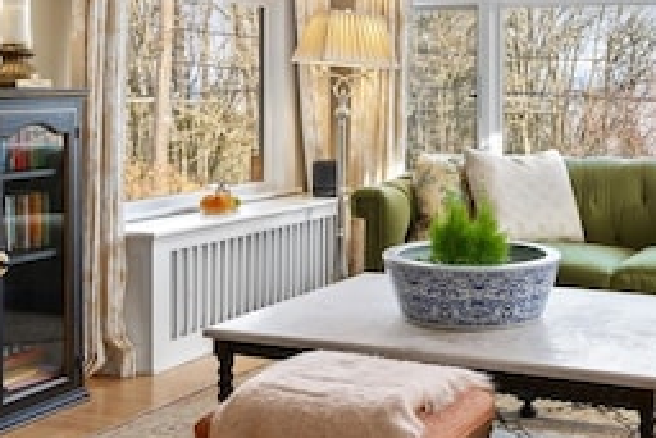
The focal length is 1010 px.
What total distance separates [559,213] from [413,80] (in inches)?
58.7

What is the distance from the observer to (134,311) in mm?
4458

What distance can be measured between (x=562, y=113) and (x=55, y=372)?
2.85 meters

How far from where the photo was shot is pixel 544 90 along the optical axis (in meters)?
5.43

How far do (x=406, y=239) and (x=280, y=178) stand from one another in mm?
1189

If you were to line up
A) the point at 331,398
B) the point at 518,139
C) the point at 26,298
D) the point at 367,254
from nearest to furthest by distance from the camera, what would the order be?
1. the point at 331,398
2. the point at 26,298
3. the point at 367,254
4. the point at 518,139

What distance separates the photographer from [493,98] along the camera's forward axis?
218 inches

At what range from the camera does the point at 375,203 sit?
182 inches

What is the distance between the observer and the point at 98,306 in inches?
171

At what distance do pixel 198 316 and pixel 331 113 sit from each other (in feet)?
5.09

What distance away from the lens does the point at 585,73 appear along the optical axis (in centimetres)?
529

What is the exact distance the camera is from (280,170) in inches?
224

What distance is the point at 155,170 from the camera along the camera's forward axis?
4.92 metres

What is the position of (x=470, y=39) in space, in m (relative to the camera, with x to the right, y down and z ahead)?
(0.80, -1.01, 5.62)

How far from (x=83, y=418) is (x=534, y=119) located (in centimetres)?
282

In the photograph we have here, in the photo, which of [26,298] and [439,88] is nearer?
[26,298]

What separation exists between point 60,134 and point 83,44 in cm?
48

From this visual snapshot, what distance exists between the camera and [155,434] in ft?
12.0

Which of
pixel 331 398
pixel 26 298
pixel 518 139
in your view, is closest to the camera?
pixel 331 398

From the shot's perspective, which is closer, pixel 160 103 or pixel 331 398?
pixel 331 398

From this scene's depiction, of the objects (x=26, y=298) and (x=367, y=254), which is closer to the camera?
(x=26, y=298)

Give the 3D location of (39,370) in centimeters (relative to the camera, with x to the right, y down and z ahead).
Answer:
(-102, 53, 398)

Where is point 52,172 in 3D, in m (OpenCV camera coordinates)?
(-0.99, -0.18, 3.94)
